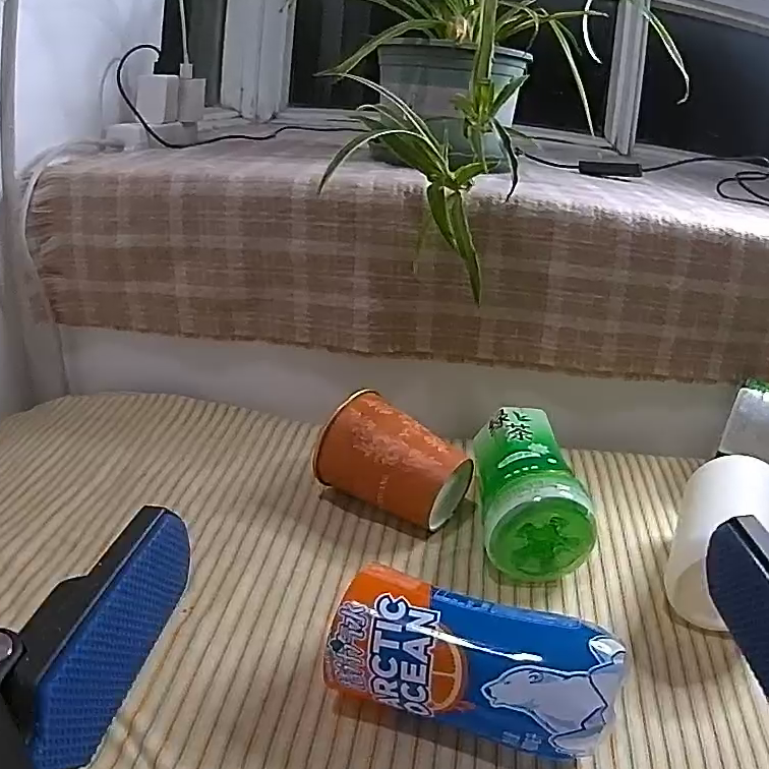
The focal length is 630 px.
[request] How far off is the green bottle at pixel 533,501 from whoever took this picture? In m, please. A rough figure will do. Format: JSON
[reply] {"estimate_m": 0.33}
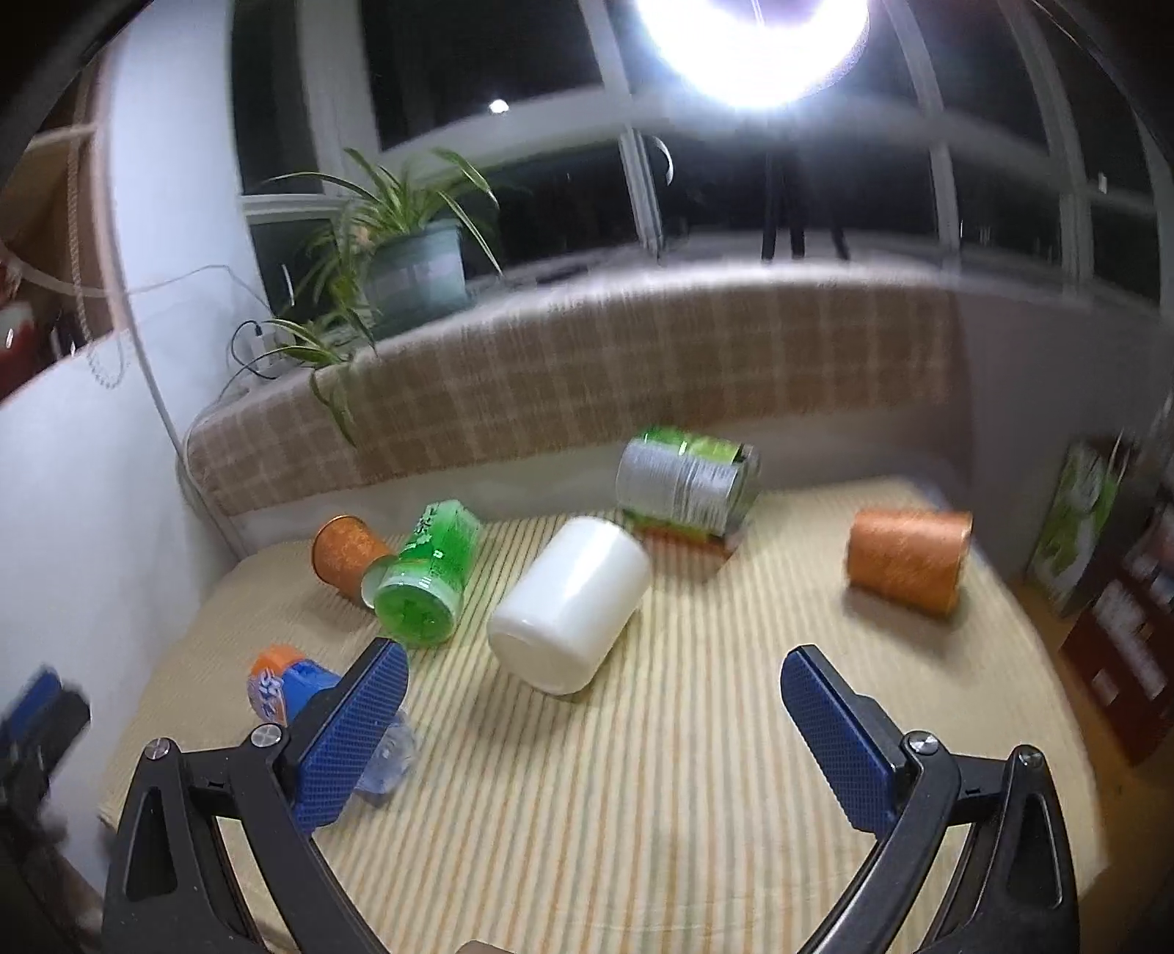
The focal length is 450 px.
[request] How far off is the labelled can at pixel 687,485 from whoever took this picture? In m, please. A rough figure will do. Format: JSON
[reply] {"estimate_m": 0.32}
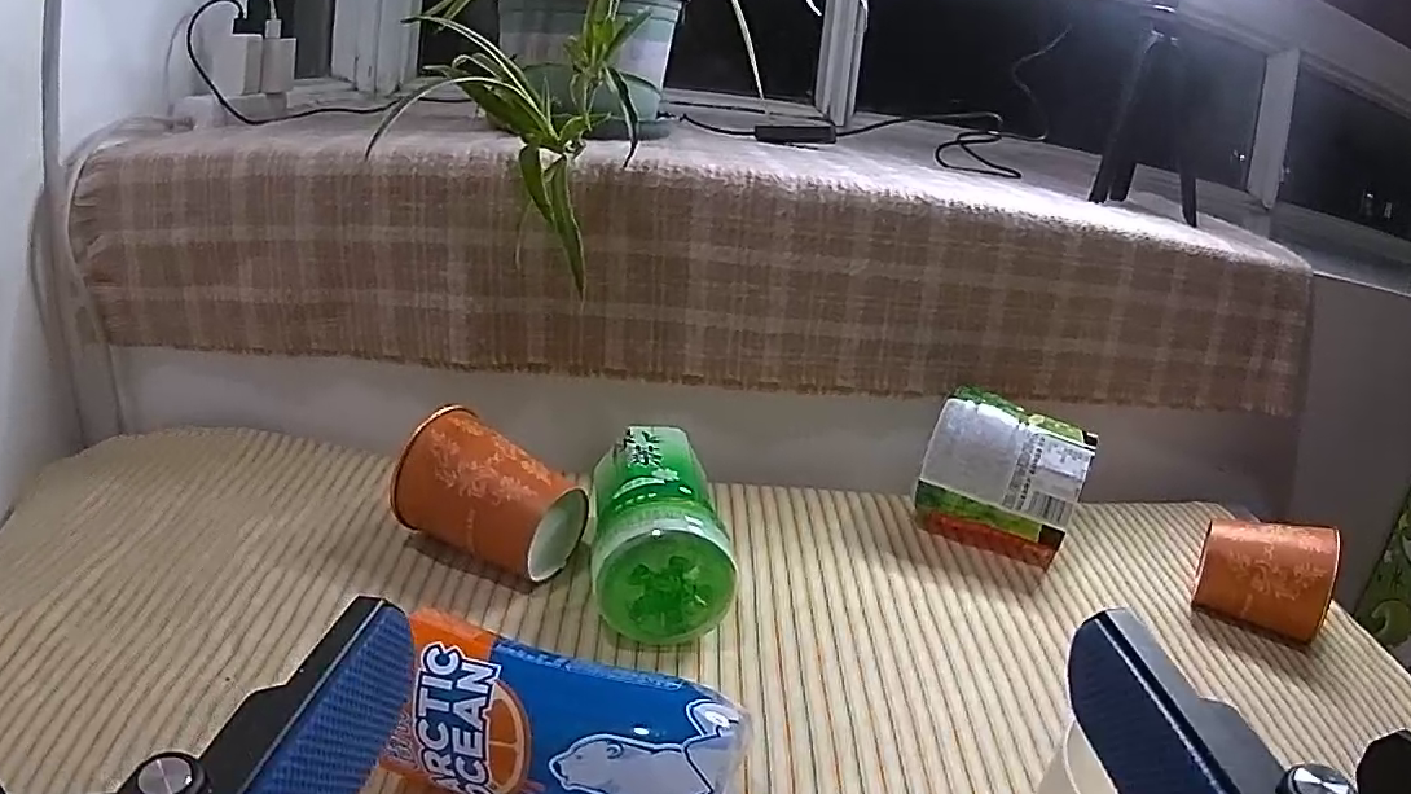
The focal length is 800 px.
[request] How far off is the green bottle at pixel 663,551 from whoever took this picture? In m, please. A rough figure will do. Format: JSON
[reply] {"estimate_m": 0.33}
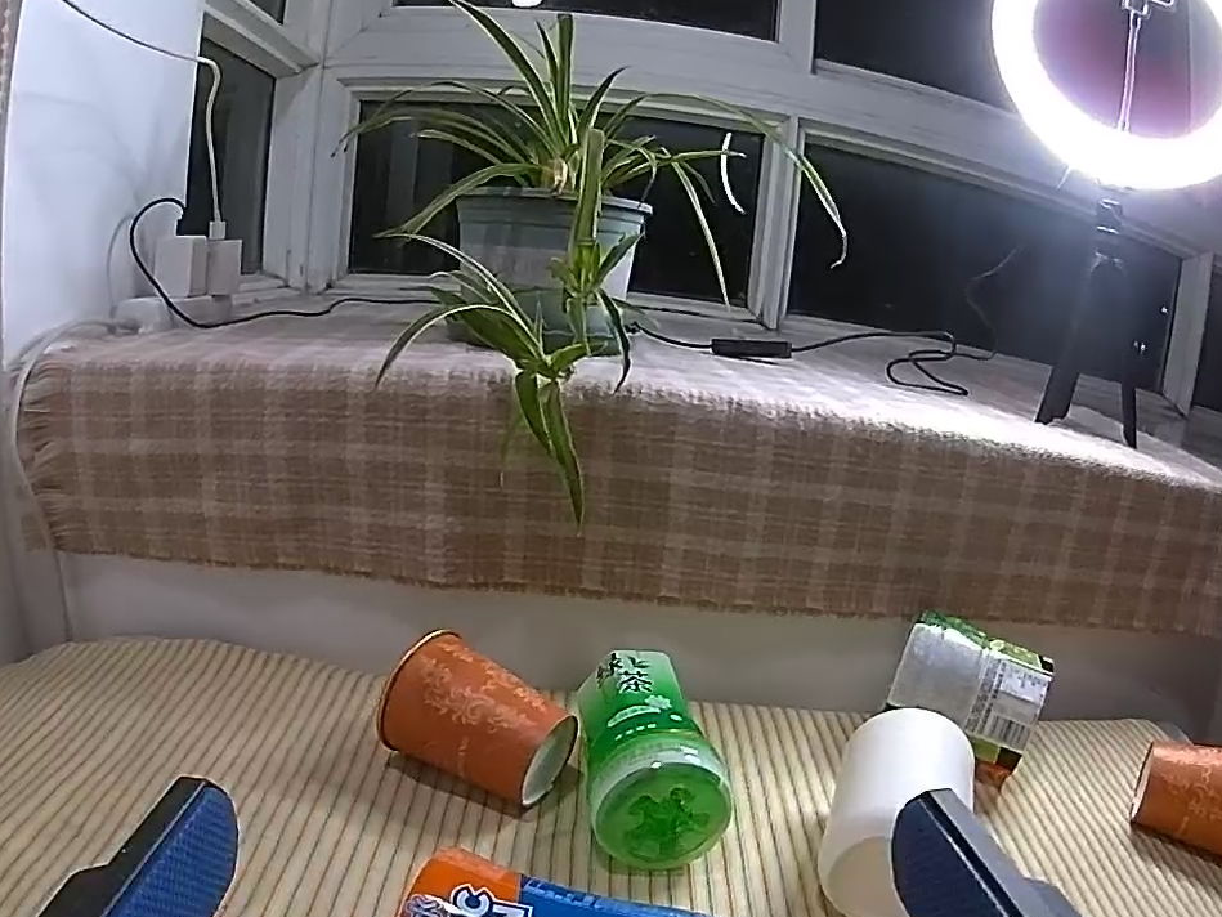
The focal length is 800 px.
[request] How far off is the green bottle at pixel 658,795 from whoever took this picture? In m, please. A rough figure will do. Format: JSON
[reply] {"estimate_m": 0.34}
